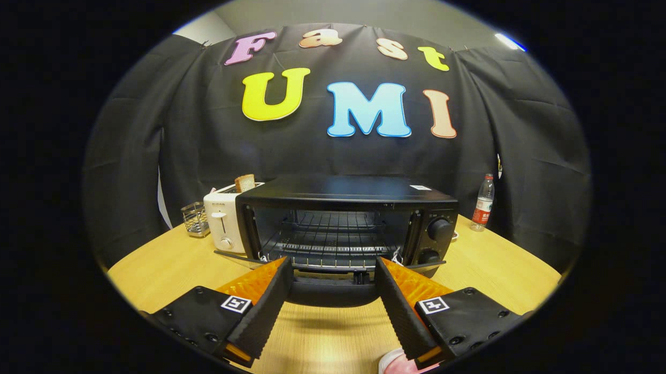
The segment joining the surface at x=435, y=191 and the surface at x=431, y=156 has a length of 53.6 centimetres.
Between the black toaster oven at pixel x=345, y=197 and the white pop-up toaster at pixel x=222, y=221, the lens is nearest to the black toaster oven.
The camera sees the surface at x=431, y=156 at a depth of 68.5 centimetres.
